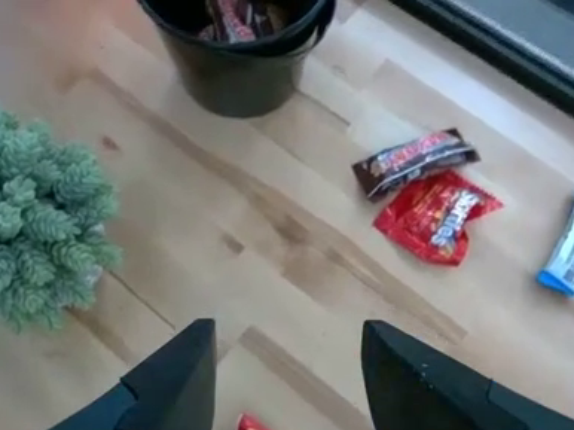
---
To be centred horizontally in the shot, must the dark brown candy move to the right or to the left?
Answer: left
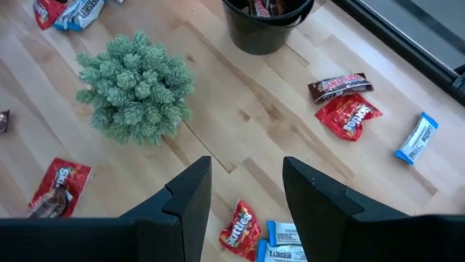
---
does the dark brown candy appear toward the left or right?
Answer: right
